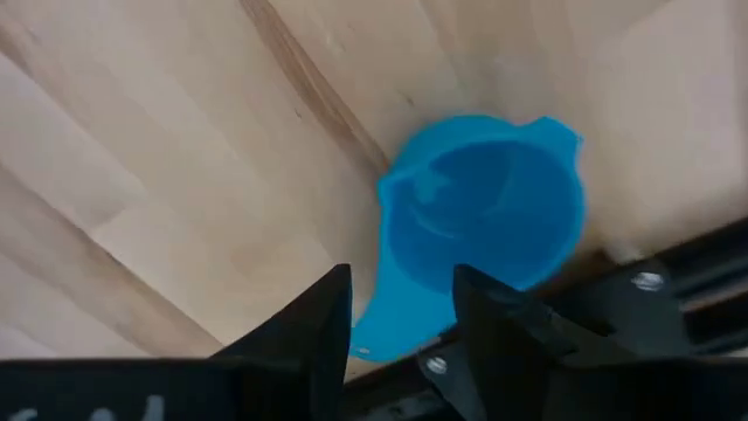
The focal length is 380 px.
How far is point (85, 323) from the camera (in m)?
0.22
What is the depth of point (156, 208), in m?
0.18
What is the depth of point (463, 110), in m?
0.15
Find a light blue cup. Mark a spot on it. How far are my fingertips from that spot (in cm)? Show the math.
Where the fingertips would meet: at (408, 277), depth: about 10.9 cm
Light blue cup: at (485, 205), depth: about 17.0 cm
Forward = object depth - fingertip depth = 17.0 - 10.9 = 6.1 cm
Right of the fingertips: about 4.0 cm
Down from the fingertips: about -2.2 cm
Total distance = sqrt(forward^2 + right^2 + down^2) = sqrt(6.1^2 + 4.0^2 + (-2.2)^2) = 7.6 cm
